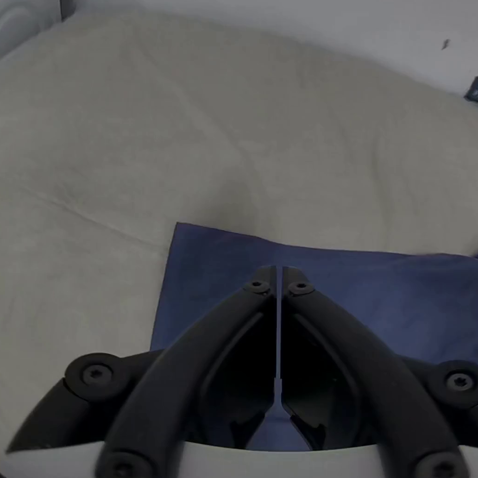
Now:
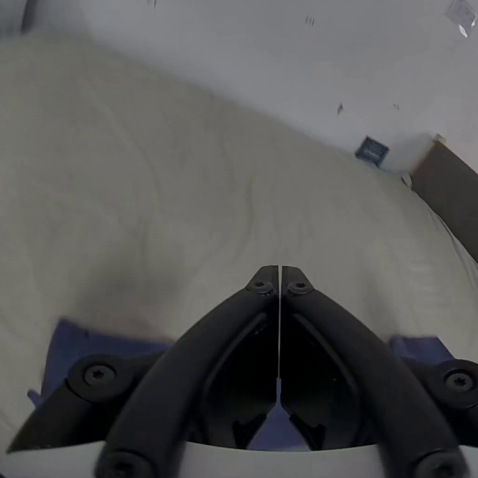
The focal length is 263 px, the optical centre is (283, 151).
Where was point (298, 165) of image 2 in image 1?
[417, 119]
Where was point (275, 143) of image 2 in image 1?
[385, 94]
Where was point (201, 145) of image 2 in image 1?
[300, 109]
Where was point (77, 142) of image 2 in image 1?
[133, 138]
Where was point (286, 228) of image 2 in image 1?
[425, 214]
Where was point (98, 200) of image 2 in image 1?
[171, 221]
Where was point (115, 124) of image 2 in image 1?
[182, 101]
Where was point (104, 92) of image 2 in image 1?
[164, 62]
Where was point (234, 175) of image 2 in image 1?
[350, 146]
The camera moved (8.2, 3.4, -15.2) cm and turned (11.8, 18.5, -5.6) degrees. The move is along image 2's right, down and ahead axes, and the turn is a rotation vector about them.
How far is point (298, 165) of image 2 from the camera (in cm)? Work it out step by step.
In image 1: (417, 119)
Lens distortion: too large to triangulate
Estimated depth ≈ 85.2 cm
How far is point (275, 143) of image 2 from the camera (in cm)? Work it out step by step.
In image 1: (385, 94)
Lens distortion: too large to triangulate
Estimated depth ≈ 89.9 cm
